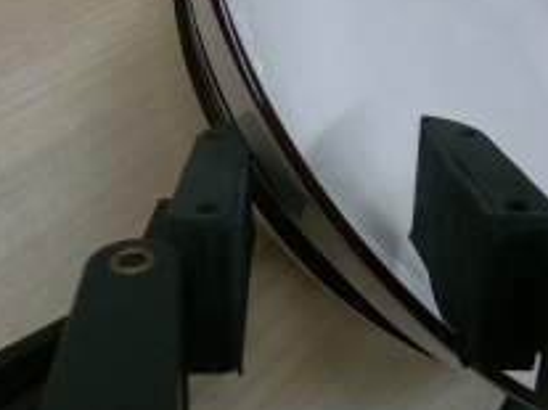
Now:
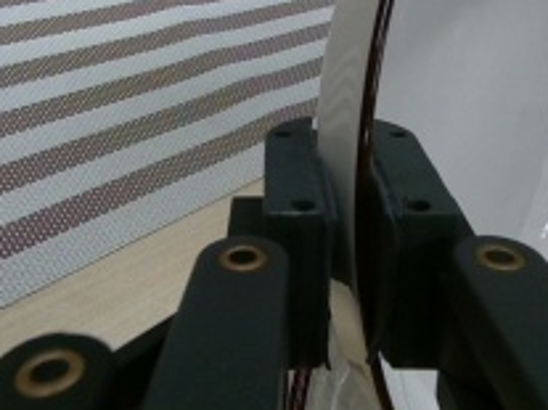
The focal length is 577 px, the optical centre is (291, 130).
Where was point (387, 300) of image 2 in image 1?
on the gripper
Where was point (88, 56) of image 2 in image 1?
out of view
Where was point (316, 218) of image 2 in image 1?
on the gripper
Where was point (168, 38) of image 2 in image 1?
out of view
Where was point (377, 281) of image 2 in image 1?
on the gripper
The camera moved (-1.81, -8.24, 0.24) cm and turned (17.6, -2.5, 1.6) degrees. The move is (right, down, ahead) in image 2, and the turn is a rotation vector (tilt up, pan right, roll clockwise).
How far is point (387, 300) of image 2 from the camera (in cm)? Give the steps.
Match in image 1: it moves with the camera, so can't triangulate
Estimated depth ≈ 7.8 cm
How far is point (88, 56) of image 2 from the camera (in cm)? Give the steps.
Match in image 1: out of view, so can't triangulate
Estimated depth ≈ 25.4 cm
